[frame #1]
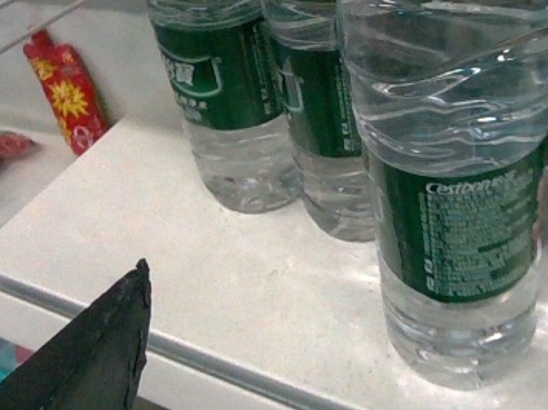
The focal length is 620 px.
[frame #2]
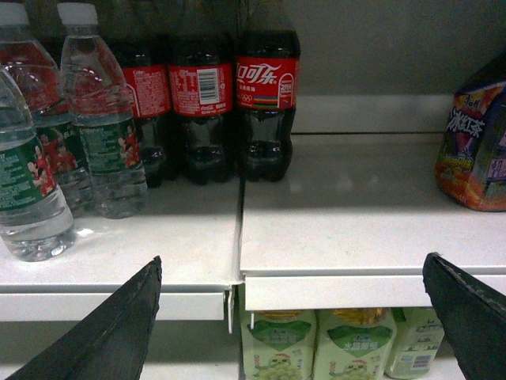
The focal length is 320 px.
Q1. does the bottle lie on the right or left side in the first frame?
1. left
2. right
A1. 2

